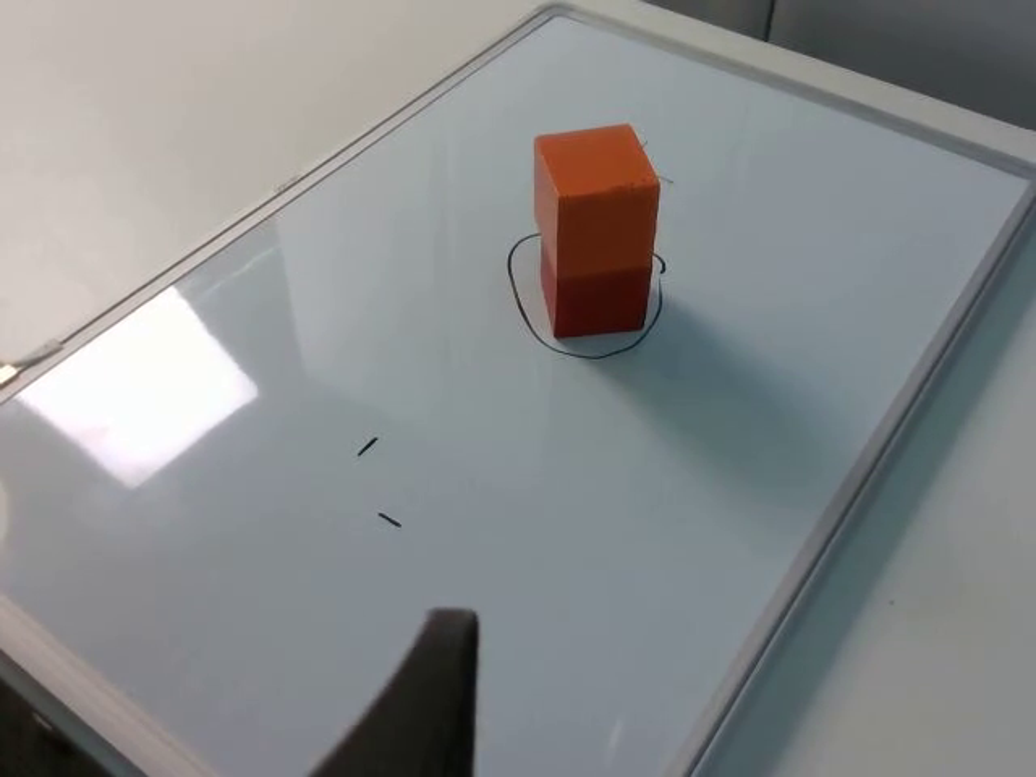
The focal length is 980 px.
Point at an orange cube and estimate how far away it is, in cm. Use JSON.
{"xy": [594, 174], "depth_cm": 46.2}
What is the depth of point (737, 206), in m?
0.614
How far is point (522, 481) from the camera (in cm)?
47.3
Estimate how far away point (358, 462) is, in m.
0.480
